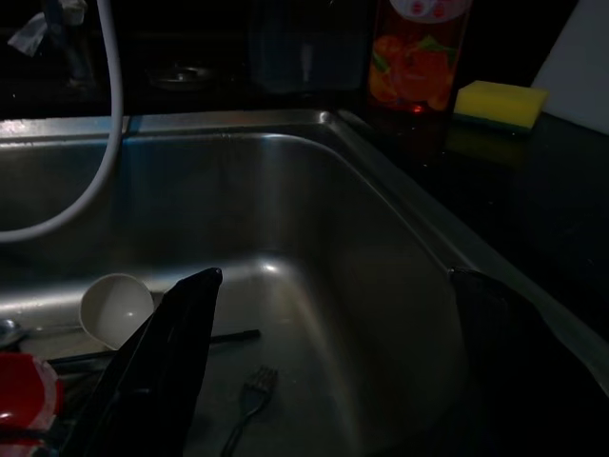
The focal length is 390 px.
Next: depth of the spot at (x=566, y=56) minus depth of the spot at (x=504, y=289).
I'd say 32.5 cm.
Next: depth of the orange bottle @ (x=418, y=57) minus depth of the spot at (x=469, y=310).
I'd say 27.2 cm.
Next: depth of the spot at (x=1, y=101) minus depth of the spot at (x=396, y=228).
I'd say 8.4 cm.
what is distance between the fork @ (x=250, y=400) and the orange bottle @ (x=418, y=57)
roughly 36.0 cm
Give me the range from the camera to the fork @ (x=250, y=400).
Its depth is about 35.8 cm.
Give me the depth of the spot at (x=223, y=386).
Maybe 36.7 cm.
Is the spot at (x=383, y=51) out past 20 cm from the camera? True or false?
true
